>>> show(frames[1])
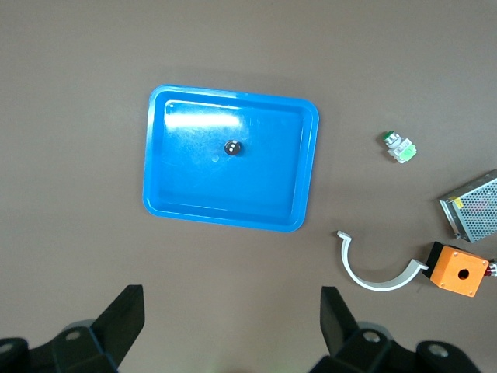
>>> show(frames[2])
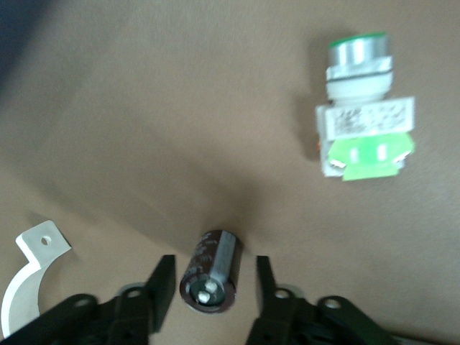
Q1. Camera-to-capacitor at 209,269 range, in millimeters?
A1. Around 140 mm

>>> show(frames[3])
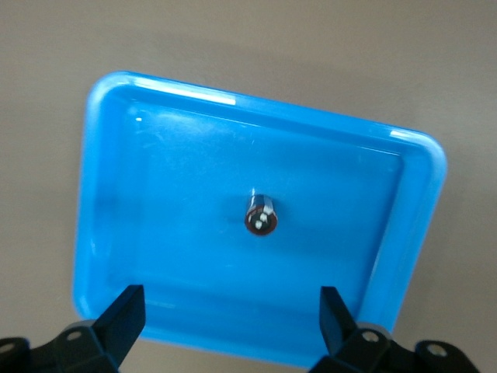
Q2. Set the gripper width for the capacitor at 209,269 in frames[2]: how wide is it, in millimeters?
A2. Around 27 mm

